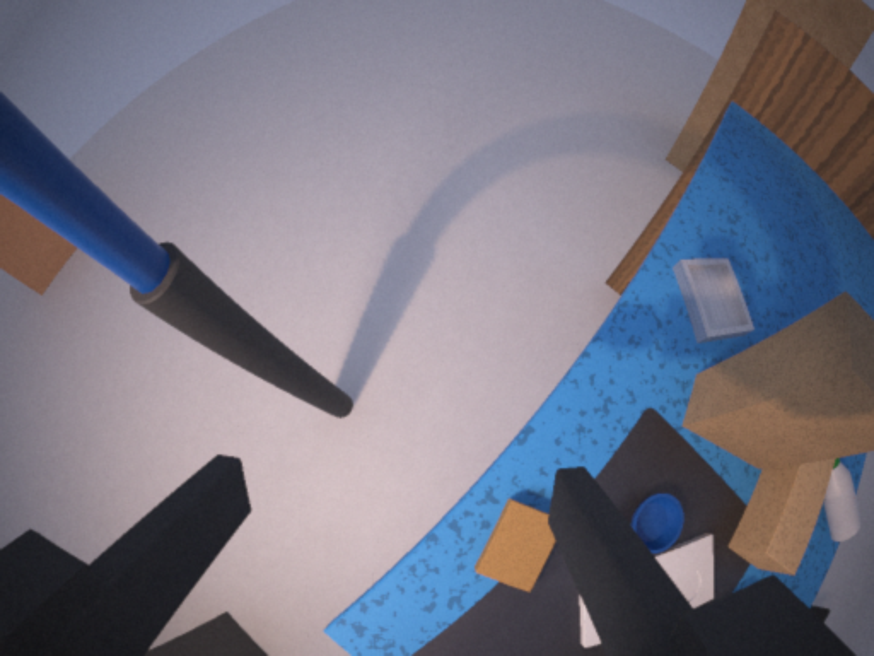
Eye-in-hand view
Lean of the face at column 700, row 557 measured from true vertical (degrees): 90 degrees
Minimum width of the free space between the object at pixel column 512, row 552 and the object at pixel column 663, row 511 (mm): 65 mm
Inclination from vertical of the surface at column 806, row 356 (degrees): 0 degrees
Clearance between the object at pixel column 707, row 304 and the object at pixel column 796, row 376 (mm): 36 mm
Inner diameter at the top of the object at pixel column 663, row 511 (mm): 49 mm
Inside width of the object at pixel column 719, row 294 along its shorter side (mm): 68 mm
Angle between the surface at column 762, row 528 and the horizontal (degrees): 90 degrees
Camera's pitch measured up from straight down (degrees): 21 degrees
